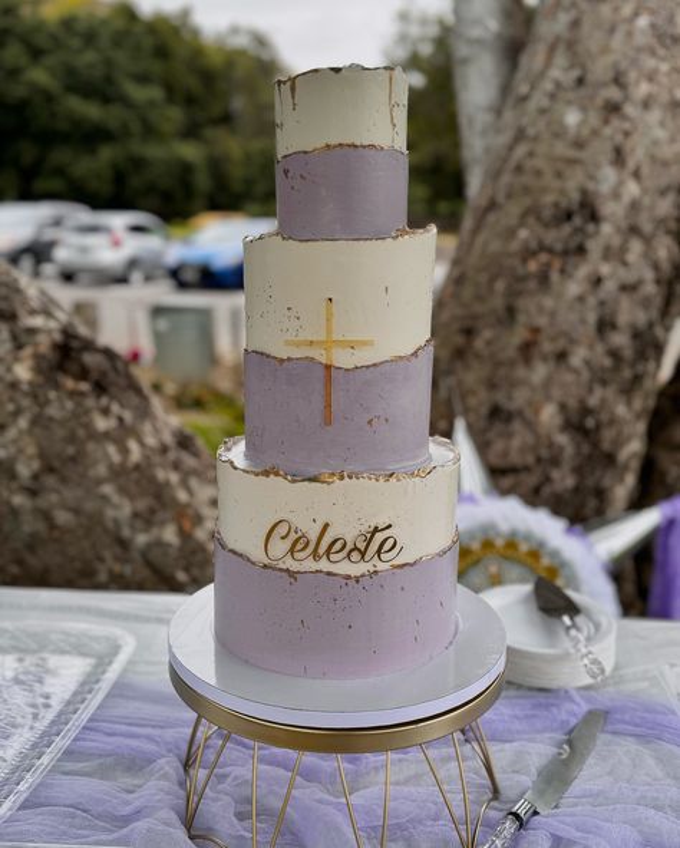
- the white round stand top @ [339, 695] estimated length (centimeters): 28.6
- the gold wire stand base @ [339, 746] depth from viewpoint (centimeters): 111.3
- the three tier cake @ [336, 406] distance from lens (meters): 1.153
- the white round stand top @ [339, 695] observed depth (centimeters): 114.6
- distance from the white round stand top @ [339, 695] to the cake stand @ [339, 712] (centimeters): 3.1
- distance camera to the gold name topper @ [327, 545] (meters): 1.155
